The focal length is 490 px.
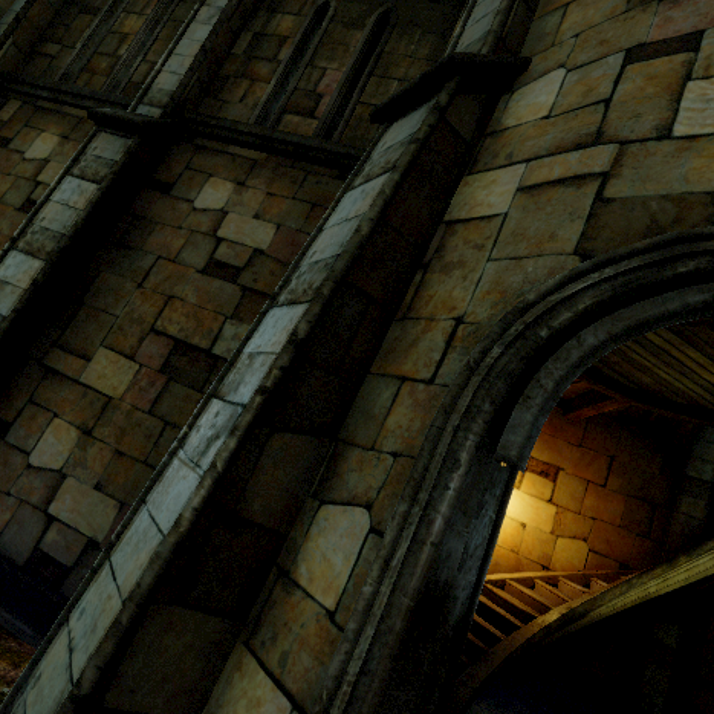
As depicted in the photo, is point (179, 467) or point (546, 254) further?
point (179, 467)

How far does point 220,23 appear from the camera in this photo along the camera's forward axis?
6502 millimetres

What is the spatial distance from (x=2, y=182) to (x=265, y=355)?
6139 millimetres

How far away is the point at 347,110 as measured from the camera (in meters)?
6.28

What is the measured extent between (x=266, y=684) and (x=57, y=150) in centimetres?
733

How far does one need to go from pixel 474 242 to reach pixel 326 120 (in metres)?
3.99

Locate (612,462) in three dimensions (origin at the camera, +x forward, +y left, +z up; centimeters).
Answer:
(1064, -517, -211)

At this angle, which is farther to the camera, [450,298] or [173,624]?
[450,298]

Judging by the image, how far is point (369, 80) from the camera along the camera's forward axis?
6414 mm

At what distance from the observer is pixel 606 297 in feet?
8.36

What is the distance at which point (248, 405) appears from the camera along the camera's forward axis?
2.80 m

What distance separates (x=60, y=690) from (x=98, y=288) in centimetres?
437

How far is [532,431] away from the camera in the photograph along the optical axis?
8.95 ft

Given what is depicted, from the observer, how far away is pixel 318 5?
6.91 m

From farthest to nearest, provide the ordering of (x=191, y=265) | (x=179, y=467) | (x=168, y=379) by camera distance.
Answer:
(x=191, y=265)
(x=168, y=379)
(x=179, y=467)

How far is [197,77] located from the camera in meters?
6.45

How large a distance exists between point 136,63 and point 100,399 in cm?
543

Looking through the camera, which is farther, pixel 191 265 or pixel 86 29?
pixel 86 29

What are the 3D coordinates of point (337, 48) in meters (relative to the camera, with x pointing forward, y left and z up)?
(6.67, 0.29, 4.39)

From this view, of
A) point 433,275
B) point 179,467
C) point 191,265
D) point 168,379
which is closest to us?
point 179,467

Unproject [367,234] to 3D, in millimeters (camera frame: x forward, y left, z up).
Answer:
(3163, -62, 807)

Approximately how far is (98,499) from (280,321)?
297 centimetres

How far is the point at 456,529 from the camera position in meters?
2.55
